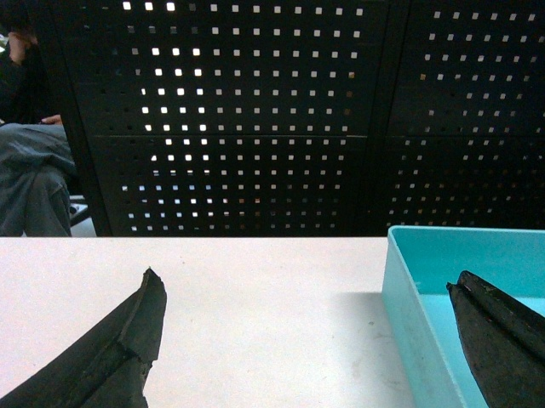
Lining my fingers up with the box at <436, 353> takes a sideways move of 11.6 centimeters to the right.
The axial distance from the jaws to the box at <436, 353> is 10.1 centimeters.
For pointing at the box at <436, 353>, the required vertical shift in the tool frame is down.
